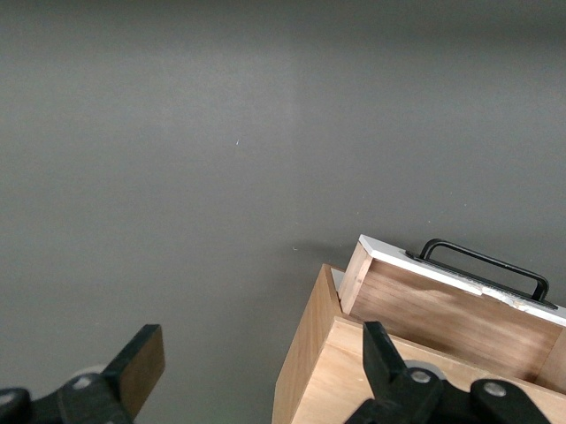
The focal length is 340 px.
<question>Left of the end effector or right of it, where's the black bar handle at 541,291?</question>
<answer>right</answer>
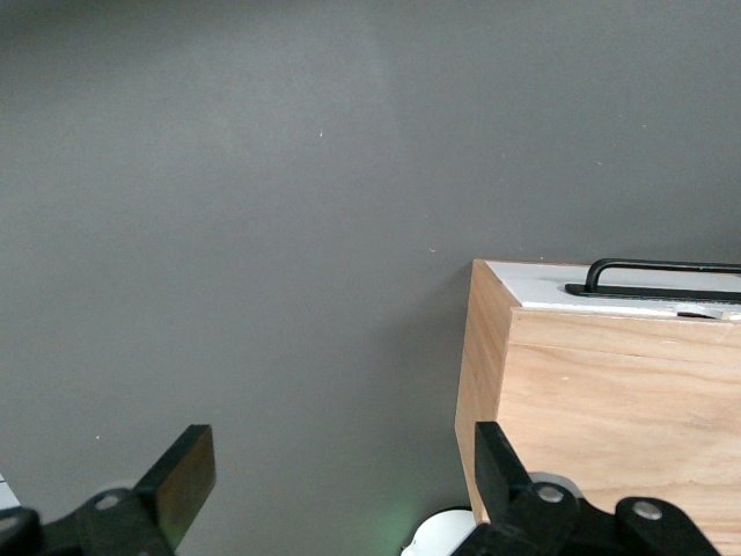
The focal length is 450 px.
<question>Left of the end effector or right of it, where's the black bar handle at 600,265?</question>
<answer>right</answer>
